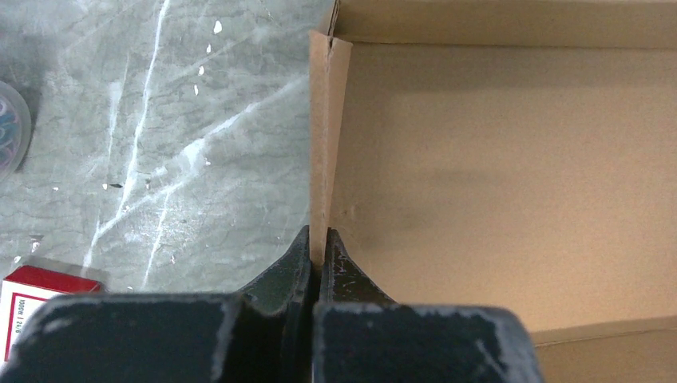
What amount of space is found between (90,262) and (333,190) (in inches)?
5.33

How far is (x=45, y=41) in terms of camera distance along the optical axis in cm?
15.0

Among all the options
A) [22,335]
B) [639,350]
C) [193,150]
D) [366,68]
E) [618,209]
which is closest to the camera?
[22,335]

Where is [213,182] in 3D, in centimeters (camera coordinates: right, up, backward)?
(-6.3, 0.6, -17.6)

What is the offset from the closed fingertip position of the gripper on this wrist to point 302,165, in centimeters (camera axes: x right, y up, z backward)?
(-1.2, 3.2, -2.9)

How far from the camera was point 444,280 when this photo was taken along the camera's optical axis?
19.1 centimetres

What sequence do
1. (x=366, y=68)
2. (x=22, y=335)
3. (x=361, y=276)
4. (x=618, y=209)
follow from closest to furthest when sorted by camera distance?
(x=22, y=335) < (x=361, y=276) < (x=366, y=68) < (x=618, y=209)

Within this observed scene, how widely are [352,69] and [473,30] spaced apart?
5.3 cm

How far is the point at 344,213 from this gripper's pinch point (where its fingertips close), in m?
0.02

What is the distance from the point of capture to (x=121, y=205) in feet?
0.57

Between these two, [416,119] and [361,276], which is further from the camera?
[416,119]

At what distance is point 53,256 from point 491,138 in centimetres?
23.2

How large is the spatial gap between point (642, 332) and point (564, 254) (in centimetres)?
9.3

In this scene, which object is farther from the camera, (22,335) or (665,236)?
(665,236)

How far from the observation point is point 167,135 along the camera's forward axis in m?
0.17

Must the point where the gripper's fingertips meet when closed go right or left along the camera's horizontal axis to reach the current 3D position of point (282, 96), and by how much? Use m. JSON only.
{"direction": "left", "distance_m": 0.021}

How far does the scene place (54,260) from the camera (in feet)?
0.58

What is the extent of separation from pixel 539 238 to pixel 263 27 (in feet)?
0.60

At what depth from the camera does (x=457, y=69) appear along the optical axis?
155 millimetres

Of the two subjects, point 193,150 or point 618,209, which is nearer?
point 193,150

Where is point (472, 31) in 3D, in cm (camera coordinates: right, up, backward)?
(5.7, 6.9, -14.5)

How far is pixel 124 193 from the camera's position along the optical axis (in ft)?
0.56

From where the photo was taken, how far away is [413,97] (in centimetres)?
15.6

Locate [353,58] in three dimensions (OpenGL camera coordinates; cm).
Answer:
(0.7, 5.8, -14.8)

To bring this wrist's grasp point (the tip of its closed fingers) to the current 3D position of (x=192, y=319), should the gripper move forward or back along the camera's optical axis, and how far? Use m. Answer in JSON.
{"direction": "back", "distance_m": 0.117}

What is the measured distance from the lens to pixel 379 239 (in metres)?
0.18

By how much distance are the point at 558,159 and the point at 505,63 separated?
0.195ft
